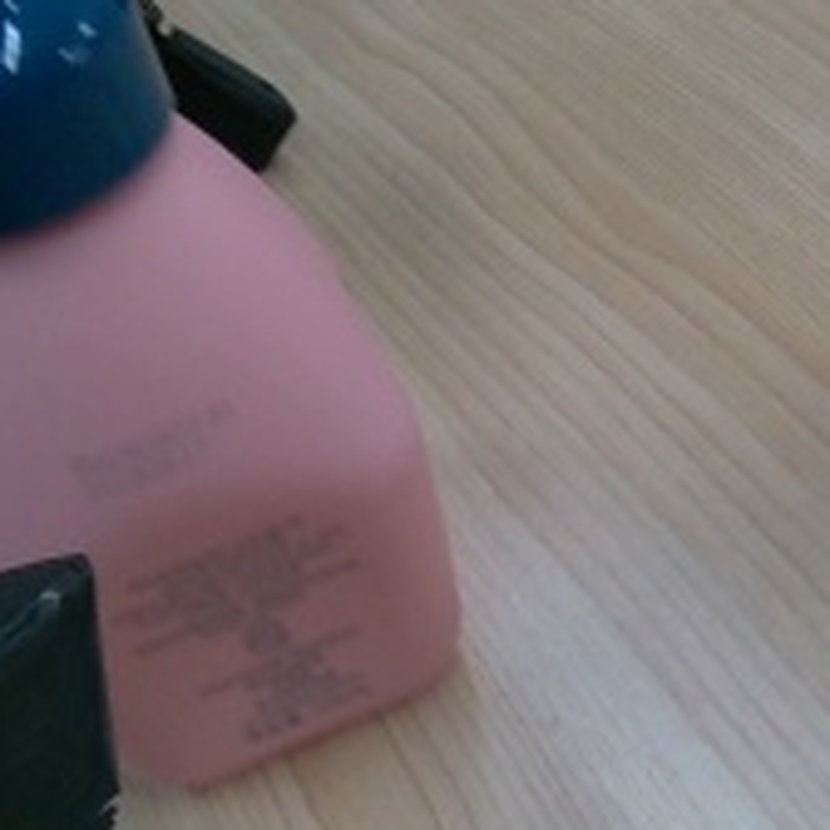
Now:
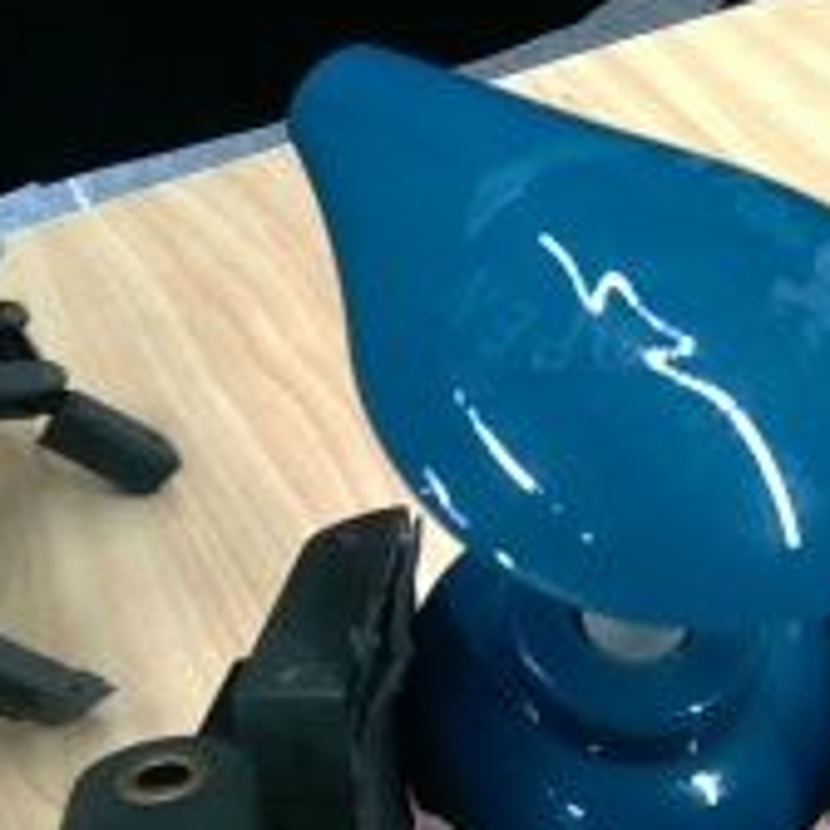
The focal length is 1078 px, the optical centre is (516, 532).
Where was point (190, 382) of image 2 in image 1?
[292, 73]
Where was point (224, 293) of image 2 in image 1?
out of view
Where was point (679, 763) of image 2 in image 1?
moved
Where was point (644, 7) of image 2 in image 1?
out of view
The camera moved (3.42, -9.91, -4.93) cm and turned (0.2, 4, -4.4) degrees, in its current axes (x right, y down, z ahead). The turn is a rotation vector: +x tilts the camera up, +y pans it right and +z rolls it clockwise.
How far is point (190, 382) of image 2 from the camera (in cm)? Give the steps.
Same point in image 1: (292, 73)
Lens distortion: small
With the camera's turn undone = (292, 73) rotated by (-0.2, -4, 4.4) degrees = (249, 51)
Parallax in y = 51 − 382 = -331 px
Pixels from centre = 51 − 532 = -481 px
Depth = (focal length × move down − pixels from centre × move ahead) / parallax = (1078 × (-9.91) − (-481) × (-4.93)) / (-331) = (-10682.98 − 2371.33) / (-331) = -13054.31 / (-331) = 39.4 cm
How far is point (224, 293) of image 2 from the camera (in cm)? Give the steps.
Same point in image 1: out of view, so can't triangulate
Depth by eye ≈ 42.2 cm
